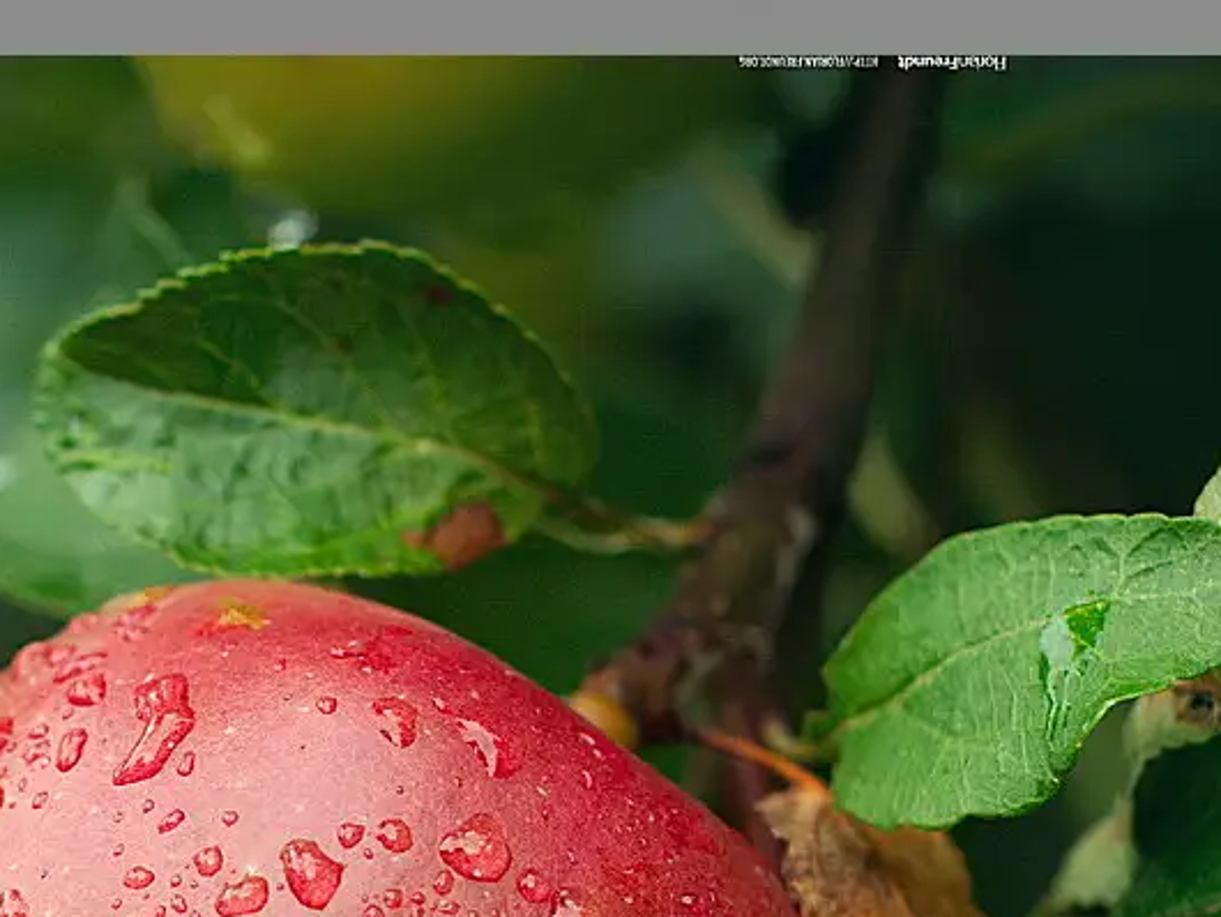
The point at column 991, row 284 vs the brown twig @ column 786, row 459: is the first one nearer the camera?
(A) No (B) Yes
Answer: A
What is the true 3D distance from the point at column 991, row 284 to the brown twig @ column 786, row 459?
(A) 6.6 cm (B) 4.0 cm
Answer: A
How distant is the point at column 678, row 701 from the point at column 899, row 885? (Unit: cm)
Answer: 2.1 cm
How far is the point at column 678, row 701 from where the picture was taken?
(A) 11.1 cm (B) 18.1 cm (C) 29.8 cm (D) 48.9 cm
Answer: C
Please verify whether the lens is less than 40 cm from the point at column 471, row 508.
(A) No (B) Yes
Answer: B
Camera distance of the point at column 899, row 885?
(A) 101.2 cm (B) 28.8 cm (C) 54.0 cm (D) 15.4 cm
Answer: B
